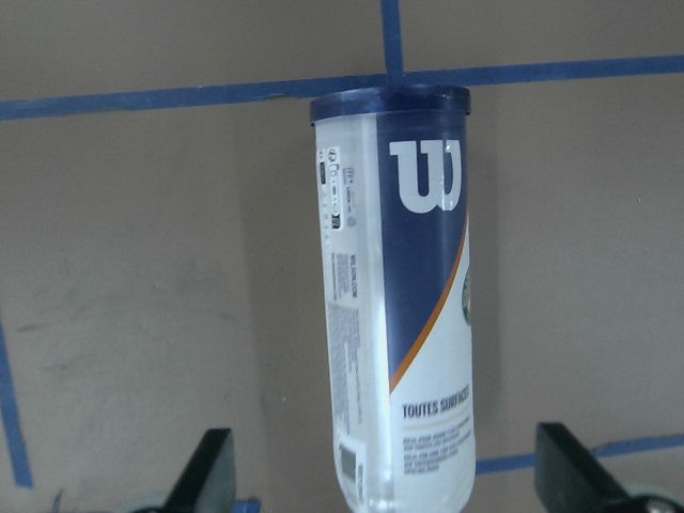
Prompt: Quick one: the spot at pixel x=377, y=182 nearer the lens than the spot at pixel x=299, y=264? Answer yes or no.
Response: Yes

Prompt: If you measured straight from the spot at pixel x=437, y=198 to the spot at pixel x=90, y=304 with a ruler, what would you get?
Response: I'd say 202 millimeters.

Prompt: Looking at this photo, what's the depth of the spot at pixel x=136, y=257?
Response: It's 278 millimeters away.

Prompt: Roughly how much farther back than the spot at pixel x=420, y=182 is the spot at pixel x=602, y=360?
Response: 104 millimeters.

Prompt: Next, the distance between the spot at pixel x=299, y=264 and the spot at pixel x=136, y=257.
Response: I get 91 millimeters.

